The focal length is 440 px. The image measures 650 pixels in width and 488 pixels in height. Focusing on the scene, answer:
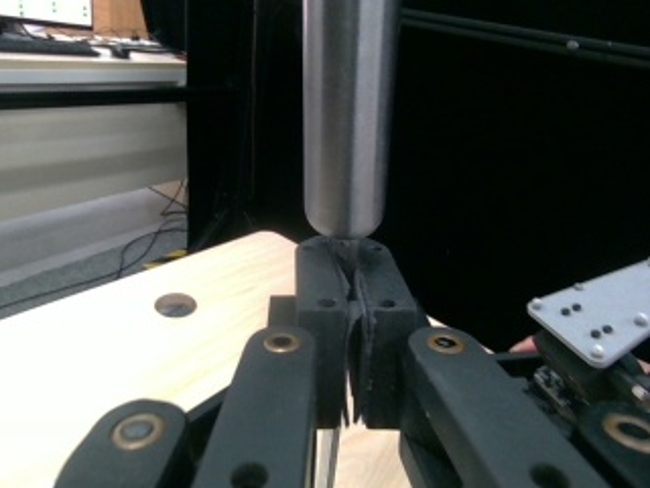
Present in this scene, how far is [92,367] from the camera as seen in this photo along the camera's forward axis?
411 millimetres

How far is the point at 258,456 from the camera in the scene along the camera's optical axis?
49 mm

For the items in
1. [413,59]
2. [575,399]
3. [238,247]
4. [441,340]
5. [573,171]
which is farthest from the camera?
[413,59]

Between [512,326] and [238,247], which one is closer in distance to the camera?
[238,247]

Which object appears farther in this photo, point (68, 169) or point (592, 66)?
point (68, 169)

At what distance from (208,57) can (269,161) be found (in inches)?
15.13

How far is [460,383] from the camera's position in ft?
0.207

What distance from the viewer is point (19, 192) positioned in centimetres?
130.0

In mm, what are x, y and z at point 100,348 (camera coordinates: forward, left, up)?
(434, 229, -107)

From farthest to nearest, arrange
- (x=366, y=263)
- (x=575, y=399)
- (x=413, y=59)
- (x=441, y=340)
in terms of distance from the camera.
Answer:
(x=413, y=59)
(x=575, y=399)
(x=366, y=263)
(x=441, y=340)

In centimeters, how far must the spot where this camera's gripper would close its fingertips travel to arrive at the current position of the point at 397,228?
128.9

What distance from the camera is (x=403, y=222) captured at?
1.365 meters

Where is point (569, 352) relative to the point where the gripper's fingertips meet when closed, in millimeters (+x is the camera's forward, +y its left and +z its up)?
(151, -140, -56)

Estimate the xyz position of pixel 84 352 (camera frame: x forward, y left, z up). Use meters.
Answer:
(0.424, 0.241, -0.109)

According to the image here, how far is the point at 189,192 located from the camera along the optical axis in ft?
4.764

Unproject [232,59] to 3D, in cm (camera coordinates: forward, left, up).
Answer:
(134.0, 28.6, 56.6)

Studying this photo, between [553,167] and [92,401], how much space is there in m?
1.093

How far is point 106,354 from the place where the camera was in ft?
1.405

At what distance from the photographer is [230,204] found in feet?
5.176

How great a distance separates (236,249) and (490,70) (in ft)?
2.693

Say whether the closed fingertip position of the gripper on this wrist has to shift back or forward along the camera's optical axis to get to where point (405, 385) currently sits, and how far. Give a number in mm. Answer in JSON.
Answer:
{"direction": "back", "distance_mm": 35}

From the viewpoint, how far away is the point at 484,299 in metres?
1.303

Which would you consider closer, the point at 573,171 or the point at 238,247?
the point at 238,247

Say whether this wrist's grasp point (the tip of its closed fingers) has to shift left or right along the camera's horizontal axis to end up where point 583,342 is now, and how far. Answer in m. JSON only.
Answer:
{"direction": "right", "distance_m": 0.139}

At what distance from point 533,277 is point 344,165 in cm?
125.5

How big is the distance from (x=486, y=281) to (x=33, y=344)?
114.4 cm

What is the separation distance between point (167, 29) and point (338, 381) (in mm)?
2169
